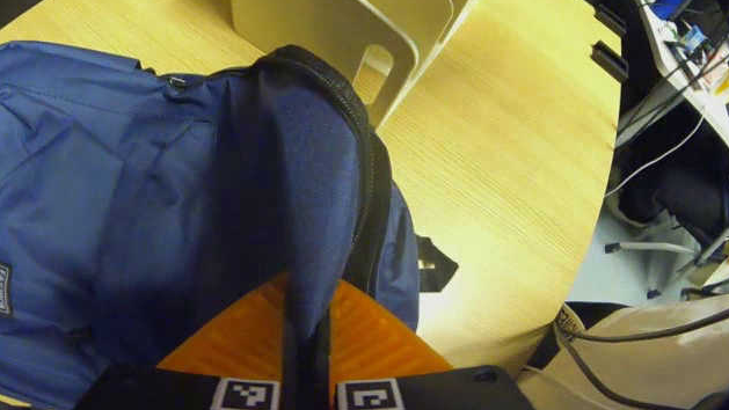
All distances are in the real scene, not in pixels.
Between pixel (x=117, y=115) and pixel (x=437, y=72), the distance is 0.352 meters.
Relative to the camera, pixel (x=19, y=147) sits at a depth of 0.189 meters.
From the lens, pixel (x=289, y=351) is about 0.100 meters away.
